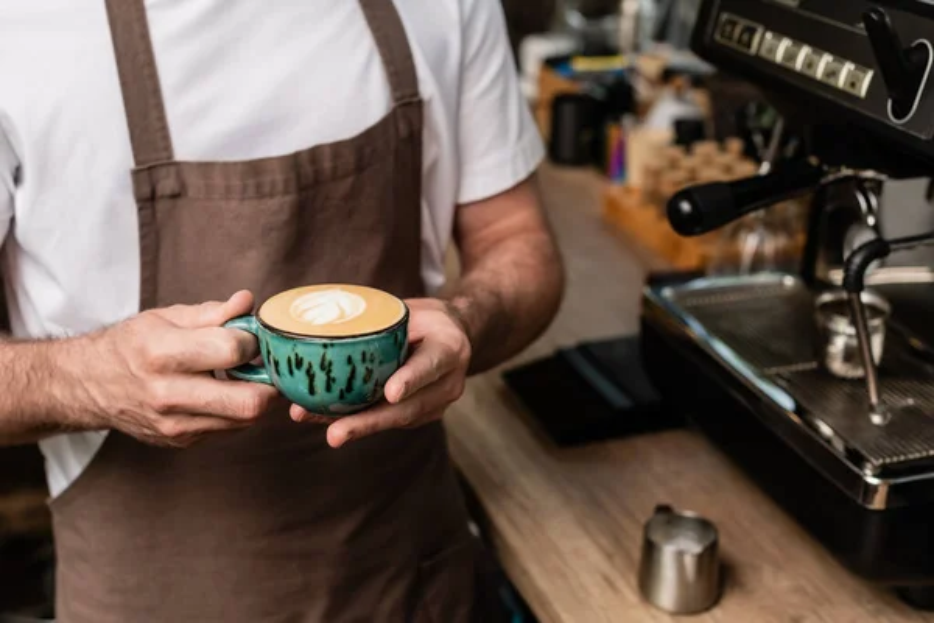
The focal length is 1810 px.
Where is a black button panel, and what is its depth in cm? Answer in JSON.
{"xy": [794, 55], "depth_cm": 153.6}
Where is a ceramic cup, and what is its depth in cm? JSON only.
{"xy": [326, 365], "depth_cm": 125.7}
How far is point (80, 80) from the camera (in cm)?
144.1
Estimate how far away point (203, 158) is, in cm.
149.0
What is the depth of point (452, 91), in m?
1.629
